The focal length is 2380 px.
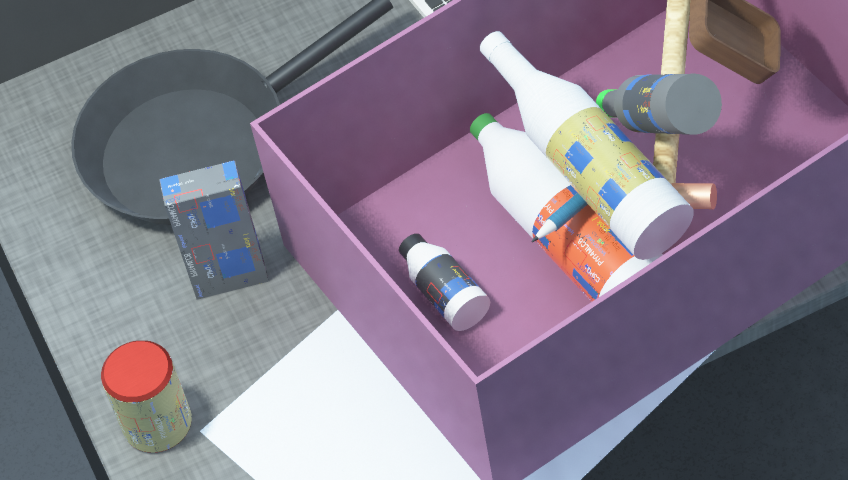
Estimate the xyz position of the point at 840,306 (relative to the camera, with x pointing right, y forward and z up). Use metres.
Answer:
(0.623, 3.560, -0.100)

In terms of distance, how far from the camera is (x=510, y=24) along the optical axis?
8.467 feet

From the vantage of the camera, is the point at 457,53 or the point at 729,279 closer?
the point at 729,279

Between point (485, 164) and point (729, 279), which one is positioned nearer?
point (729, 279)

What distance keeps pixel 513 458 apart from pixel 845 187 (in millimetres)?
434

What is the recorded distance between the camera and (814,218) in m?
2.412

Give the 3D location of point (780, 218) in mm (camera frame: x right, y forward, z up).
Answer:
(355, 2368, 21)

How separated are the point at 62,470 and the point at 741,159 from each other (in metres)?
1.360

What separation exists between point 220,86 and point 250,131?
0.240 feet

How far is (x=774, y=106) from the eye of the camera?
2.646m

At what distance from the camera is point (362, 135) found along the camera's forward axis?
2.555m

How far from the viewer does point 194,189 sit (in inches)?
96.49

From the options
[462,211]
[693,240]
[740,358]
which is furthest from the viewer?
[740,358]

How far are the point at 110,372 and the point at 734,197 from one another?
2.296ft

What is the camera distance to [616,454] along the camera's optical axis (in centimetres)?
345.7

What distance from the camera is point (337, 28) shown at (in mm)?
2703

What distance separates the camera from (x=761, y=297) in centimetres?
246.0
